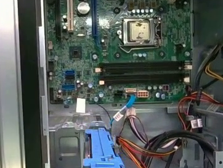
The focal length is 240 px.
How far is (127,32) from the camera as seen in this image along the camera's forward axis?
0.423 m

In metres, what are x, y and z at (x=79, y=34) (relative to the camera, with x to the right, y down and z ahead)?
(-0.056, -0.084, 0.418)

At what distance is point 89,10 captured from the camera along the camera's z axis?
1.370 feet

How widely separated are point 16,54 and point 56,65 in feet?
0.261

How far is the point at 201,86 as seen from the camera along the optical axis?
1.463 ft

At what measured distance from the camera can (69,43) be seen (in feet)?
1.371

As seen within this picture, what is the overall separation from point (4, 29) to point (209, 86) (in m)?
0.377

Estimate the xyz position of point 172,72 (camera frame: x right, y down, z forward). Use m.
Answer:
(0.103, -0.020, 0.432)

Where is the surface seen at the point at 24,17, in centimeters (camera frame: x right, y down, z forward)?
(-9.4, -7.2, 25.9)

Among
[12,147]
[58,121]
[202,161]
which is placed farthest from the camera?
[12,147]

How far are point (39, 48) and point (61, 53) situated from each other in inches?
5.99

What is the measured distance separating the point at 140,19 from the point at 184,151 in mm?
227

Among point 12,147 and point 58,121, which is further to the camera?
point 12,147

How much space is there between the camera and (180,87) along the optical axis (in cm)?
43.5

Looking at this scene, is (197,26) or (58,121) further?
(197,26)

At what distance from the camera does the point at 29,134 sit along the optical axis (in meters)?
0.259

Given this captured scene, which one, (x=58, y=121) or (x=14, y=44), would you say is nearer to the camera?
(x=58, y=121)

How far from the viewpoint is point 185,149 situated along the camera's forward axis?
1.285ft

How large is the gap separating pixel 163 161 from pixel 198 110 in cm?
11.6

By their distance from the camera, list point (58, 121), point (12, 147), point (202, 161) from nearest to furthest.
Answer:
point (58, 121) < point (202, 161) < point (12, 147)

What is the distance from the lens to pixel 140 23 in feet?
1.388

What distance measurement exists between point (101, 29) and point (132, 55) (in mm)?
69

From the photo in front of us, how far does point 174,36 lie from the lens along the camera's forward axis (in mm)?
435
